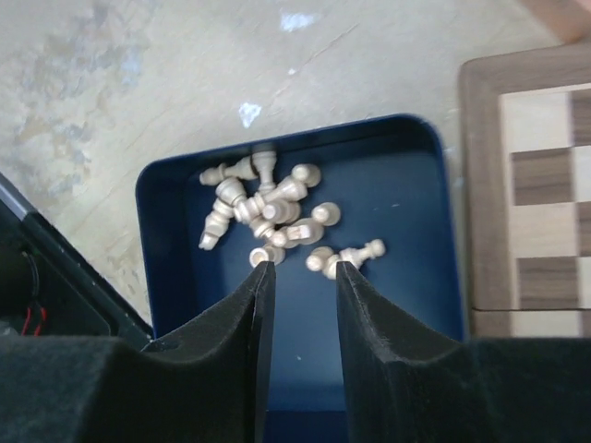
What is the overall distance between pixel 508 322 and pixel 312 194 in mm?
143

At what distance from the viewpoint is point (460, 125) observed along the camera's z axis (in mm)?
247

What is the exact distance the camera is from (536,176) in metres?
0.214

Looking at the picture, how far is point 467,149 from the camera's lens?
0.737ft

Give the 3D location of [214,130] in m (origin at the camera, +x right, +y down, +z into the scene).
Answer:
(-0.059, -0.067, 0.298)

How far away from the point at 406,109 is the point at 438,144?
68 mm

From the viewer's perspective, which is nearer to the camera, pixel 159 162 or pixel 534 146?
pixel 534 146

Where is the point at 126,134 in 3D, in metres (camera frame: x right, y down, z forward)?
(-0.133, -0.069, 0.321)

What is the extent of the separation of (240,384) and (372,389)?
2.4 centimetres

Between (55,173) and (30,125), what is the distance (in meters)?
0.049

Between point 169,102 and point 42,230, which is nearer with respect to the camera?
point 169,102

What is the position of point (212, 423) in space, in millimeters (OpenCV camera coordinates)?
(-12, 30, 59)

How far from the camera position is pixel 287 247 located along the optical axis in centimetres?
26.8

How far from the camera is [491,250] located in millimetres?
222

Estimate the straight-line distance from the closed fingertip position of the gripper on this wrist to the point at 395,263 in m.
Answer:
0.127

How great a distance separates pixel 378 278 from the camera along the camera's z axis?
10.38 inches

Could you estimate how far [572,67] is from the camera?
0.208 meters

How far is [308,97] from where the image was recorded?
0.277 m

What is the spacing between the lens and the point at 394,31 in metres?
0.258

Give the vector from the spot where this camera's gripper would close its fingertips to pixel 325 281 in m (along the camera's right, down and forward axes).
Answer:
(0.017, 0.024, 0.125)

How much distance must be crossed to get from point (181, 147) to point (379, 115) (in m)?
0.148

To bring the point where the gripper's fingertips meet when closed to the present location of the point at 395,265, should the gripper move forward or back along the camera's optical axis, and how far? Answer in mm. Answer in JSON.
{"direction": "forward", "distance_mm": 111}

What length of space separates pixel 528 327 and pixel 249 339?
7.67 inches

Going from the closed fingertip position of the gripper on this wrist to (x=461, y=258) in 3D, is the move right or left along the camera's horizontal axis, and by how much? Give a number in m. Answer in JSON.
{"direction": "right", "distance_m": 0.100}

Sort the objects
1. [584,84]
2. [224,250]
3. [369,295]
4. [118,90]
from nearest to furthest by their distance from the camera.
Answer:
[369,295] → [584,84] → [224,250] → [118,90]

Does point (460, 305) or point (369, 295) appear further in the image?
point (460, 305)

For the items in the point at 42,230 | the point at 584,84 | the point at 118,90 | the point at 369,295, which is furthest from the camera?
the point at 42,230
